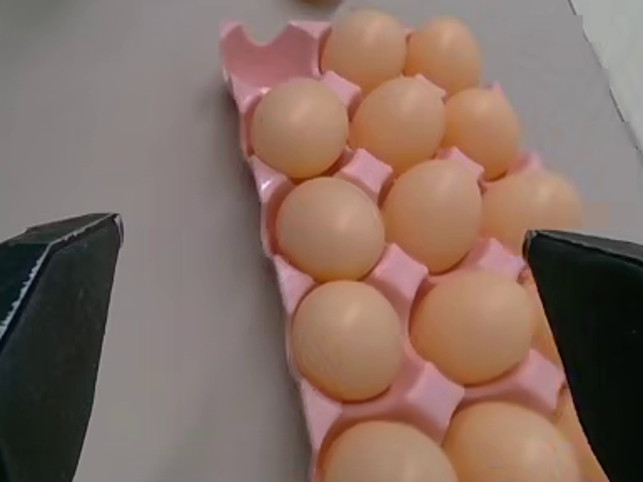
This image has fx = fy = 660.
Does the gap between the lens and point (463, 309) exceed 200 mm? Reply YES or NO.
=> YES.
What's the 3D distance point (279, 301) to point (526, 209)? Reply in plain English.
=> About 111 mm, straight-line.
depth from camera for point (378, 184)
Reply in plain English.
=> It's about 278 mm away.
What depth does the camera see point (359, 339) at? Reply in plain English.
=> About 225 mm from the camera.
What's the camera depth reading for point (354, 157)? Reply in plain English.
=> Roughly 283 mm.
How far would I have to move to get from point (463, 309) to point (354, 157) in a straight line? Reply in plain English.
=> Estimated: 80 mm.
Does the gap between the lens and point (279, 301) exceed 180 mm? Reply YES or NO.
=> YES.
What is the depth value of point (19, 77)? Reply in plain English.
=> Its depth is about 290 mm.
